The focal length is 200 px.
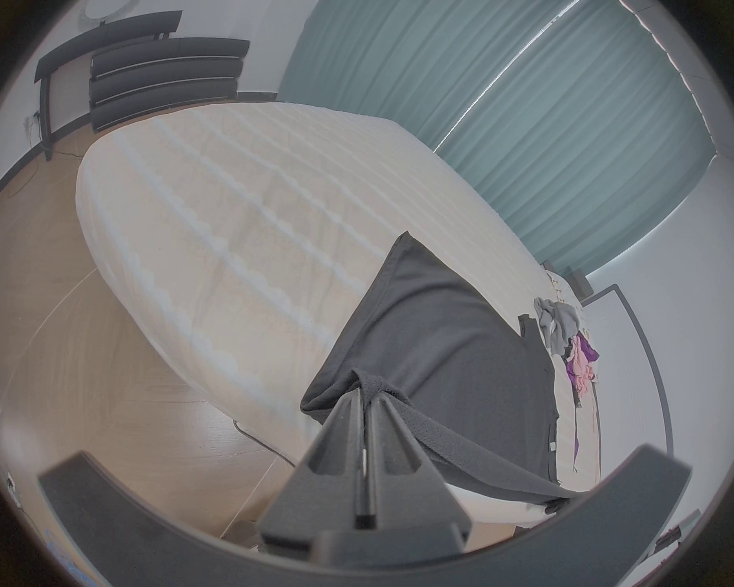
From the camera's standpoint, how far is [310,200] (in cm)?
27.7

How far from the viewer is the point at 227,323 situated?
0.154 metres

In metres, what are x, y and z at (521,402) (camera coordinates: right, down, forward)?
(0.298, 0.211, 0.305)

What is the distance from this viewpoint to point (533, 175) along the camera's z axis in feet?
3.647

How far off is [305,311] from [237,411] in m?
0.114

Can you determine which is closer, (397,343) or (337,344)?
(337,344)

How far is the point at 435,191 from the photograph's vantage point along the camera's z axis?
0.599 m

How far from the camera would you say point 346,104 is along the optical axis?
136.5 centimetres

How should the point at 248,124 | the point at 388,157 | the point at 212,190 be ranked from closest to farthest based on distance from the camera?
the point at 212,190, the point at 248,124, the point at 388,157

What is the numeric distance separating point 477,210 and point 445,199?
31.4 centimetres

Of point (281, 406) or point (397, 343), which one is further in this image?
point (397, 343)

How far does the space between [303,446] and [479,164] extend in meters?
1.814

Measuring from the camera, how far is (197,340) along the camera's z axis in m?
0.138

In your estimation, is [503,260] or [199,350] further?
[503,260]

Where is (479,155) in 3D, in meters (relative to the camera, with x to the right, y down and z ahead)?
(0.843, -1.028, 1.218)

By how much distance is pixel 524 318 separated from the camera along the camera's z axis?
46.3 centimetres

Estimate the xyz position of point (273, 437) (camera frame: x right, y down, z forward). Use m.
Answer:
(-0.085, 0.131, 0.151)

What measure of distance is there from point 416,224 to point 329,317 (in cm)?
29.5

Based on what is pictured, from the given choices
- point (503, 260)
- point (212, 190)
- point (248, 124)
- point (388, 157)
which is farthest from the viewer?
point (503, 260)

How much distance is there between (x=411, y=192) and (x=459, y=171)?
4.170ft

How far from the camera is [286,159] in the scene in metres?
0.298

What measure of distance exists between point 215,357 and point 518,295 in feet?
2.414

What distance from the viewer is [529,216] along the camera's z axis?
131.0 centimetres
